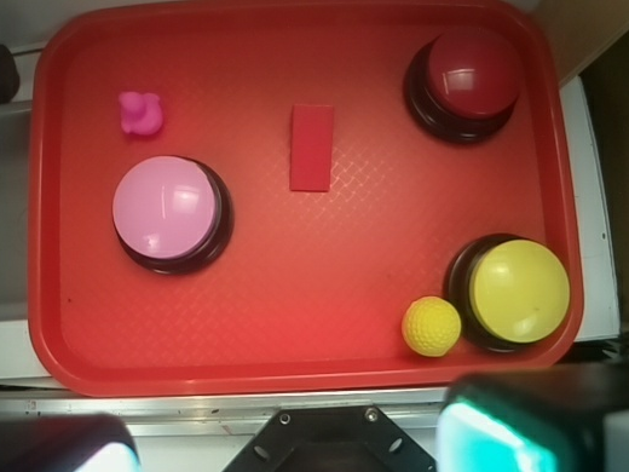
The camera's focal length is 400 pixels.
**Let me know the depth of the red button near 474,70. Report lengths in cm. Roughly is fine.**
27 centimetres

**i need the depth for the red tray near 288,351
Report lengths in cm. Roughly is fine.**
29 centimetres

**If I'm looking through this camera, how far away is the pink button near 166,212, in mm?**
259 millimetres

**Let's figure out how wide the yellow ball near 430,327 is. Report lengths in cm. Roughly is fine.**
4 centimetres

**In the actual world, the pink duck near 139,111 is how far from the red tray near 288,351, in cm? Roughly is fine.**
20 centimetres

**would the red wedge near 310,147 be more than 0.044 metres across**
no

